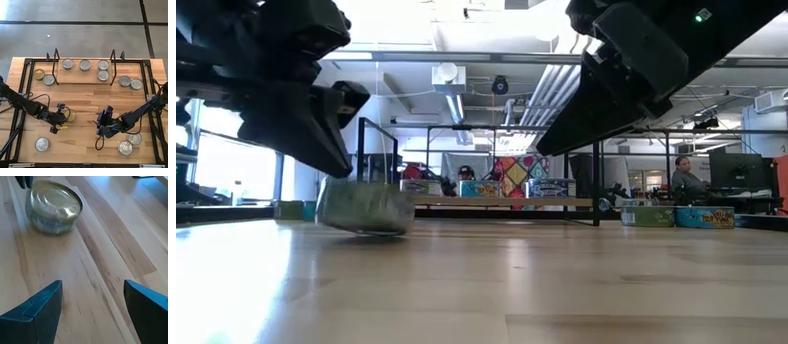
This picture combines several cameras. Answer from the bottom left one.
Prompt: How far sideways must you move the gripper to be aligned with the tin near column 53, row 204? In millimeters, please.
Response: 50 left

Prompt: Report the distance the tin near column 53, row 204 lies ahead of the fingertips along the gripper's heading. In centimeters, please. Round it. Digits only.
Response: 13

